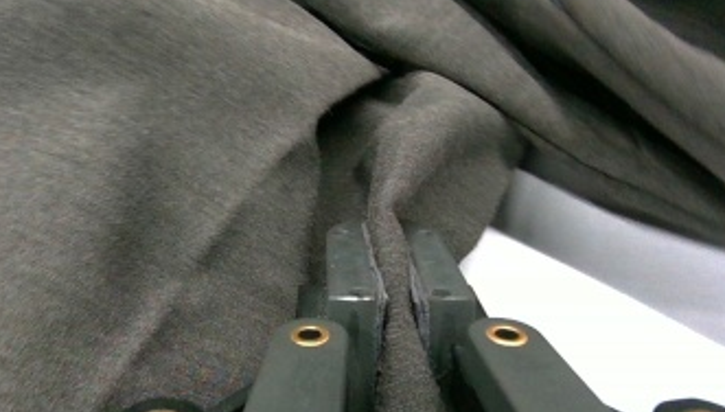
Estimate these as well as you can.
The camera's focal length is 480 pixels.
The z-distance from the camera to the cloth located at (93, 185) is 3.8 in.
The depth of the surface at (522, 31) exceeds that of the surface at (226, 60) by 1.4 in.
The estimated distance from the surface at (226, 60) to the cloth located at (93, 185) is 2.2 in.
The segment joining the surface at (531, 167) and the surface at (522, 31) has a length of 1.9 in.
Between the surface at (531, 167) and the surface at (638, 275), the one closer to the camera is the surface at (638, 275).
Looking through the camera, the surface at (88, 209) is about 3.7 in away.
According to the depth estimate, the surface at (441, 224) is 5.8 in from the camera.
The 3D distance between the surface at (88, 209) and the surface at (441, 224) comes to 3.8 in.
